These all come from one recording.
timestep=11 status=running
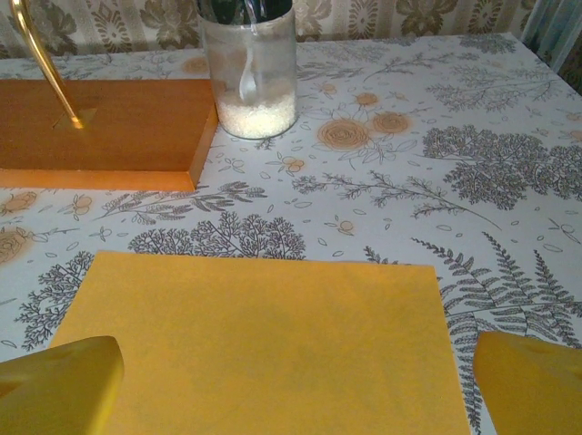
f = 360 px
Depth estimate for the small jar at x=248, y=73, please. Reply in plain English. The image puts the small jar at x=248, y=73 at a depth of 23.9 cm.
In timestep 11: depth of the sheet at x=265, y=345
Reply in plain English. The distance from the camera to the sheet at x=265, y=345 is 17.2 cm.
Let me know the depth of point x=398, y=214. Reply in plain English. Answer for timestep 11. The camera is separated from point x=398, y=214 by 22.4 cm.
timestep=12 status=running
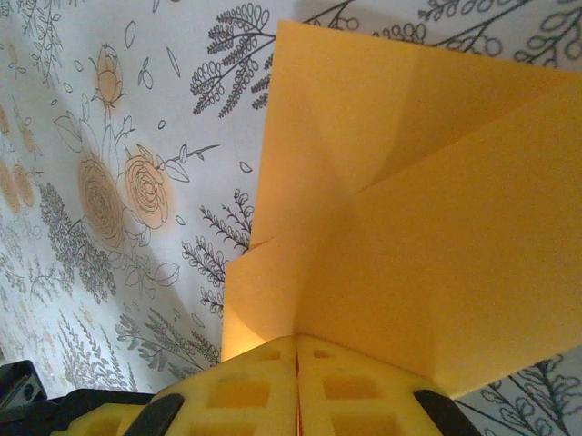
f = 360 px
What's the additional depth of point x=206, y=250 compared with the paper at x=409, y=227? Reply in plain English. The front-to-back separation from the paper at x=409, y=227 back to point x=206, y=250 is 4.6 cm.
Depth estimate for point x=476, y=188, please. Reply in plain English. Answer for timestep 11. Looking through the camera, point x=476, y=188 is about 23.8 cm away.
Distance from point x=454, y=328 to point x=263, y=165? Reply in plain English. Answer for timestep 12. The direct distance between point x=263, y=165 and point x=454, y=328 works out to 5.1 cm.
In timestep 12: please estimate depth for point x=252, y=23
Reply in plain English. Relative to the camera, point x=252, y=23 sits at a depth of 7.5 cm.
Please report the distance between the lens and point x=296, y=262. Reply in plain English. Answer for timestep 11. The distance from the camera to point x=296, y=262 is 20.2 cm.
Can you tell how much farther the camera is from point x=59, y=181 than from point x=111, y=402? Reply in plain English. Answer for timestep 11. Seen from the camera, point x=59, y=181 lies further off than point x=111, y=402 by about 15.2 cm.
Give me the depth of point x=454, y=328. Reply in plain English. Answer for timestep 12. The camera sees point x=454, y=328 at a depth of 6.2 cm.
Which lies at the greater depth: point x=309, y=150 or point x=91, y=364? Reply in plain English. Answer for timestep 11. Checking point x=309, y=150 against point x=91, y=364, the farther from the camera turns out to be point x=309, y=150.
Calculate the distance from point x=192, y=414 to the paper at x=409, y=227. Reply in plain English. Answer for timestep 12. The vector from point x=192, y=414 to the paper at x=409, y=227 has a length of 4.8 cm.
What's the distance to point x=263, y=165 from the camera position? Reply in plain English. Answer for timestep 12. From the look of it, point x=263, y=165 is 8.1 cm from the camera.
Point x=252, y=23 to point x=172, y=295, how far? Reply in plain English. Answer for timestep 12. distance from point x=252, y=23 to point x=172, y=295 is roughly 9.6 cm
